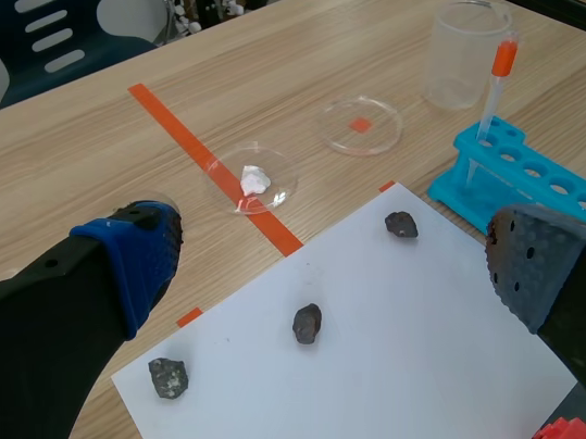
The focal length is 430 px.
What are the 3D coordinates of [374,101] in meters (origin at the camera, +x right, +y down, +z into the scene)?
(0.094, -0.137, 0.495)

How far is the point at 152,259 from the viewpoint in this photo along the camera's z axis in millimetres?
105

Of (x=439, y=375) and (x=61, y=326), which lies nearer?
(x=61, y=326)

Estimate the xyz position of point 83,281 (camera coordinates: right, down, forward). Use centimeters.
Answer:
(-4.0, 1.2, 8.1)

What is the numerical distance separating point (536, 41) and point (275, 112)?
0.378 metres

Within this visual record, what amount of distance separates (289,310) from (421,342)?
0.100 m

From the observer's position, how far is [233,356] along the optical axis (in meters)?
0.308

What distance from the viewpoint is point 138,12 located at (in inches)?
71.37

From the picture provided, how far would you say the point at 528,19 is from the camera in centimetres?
61.1

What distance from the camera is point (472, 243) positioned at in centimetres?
36.4

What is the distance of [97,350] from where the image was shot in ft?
0.285

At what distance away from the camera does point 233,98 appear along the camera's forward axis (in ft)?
1.664

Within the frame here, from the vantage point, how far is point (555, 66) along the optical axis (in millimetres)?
533

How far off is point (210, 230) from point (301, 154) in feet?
0.419

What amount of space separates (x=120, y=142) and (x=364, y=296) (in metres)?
0.309

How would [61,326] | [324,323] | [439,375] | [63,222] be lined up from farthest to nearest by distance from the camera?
[63,222]
[324,323]
[439,375]
[61,326]

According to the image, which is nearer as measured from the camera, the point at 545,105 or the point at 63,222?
the point at 63,222

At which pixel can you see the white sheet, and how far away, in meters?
(401,373), 0.296 meters
